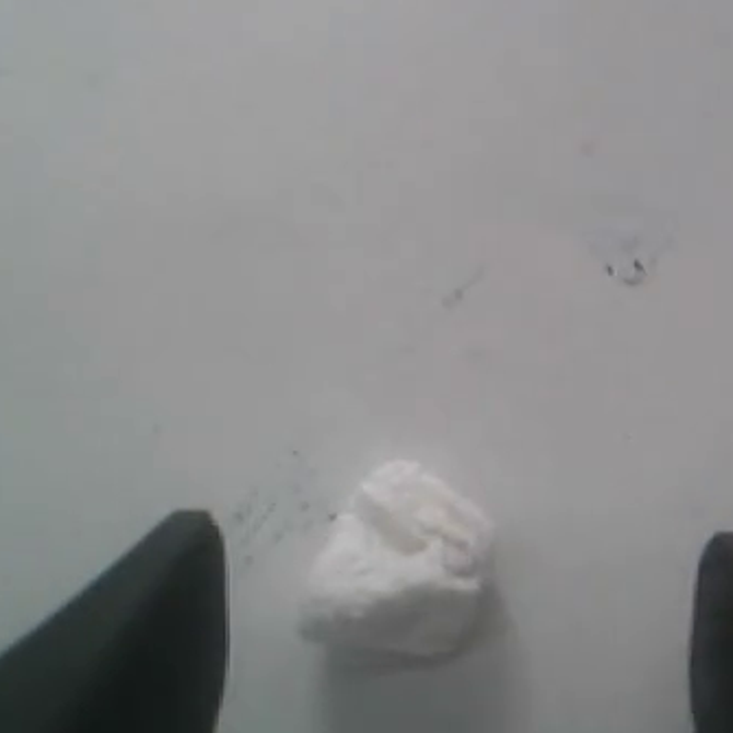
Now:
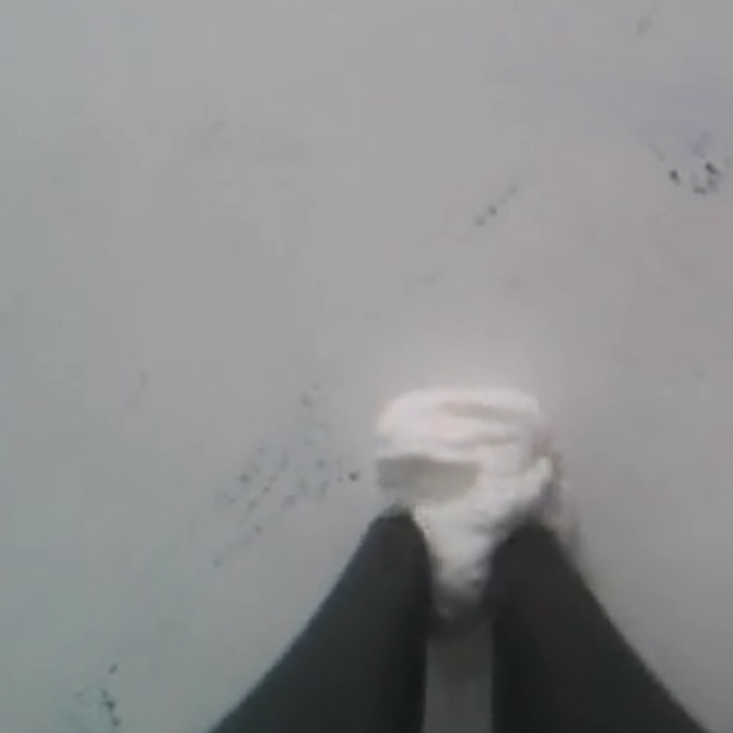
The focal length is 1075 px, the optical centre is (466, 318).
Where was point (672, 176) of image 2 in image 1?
[607, 269]
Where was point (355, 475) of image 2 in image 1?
[334, 517]
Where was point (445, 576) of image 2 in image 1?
moved
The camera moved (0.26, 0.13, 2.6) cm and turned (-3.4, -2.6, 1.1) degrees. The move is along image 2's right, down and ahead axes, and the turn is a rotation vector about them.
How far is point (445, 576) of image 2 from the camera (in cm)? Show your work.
Same point in image 1: it moved, so can't triangulate
Estimated depth ≈ 11.2 cm
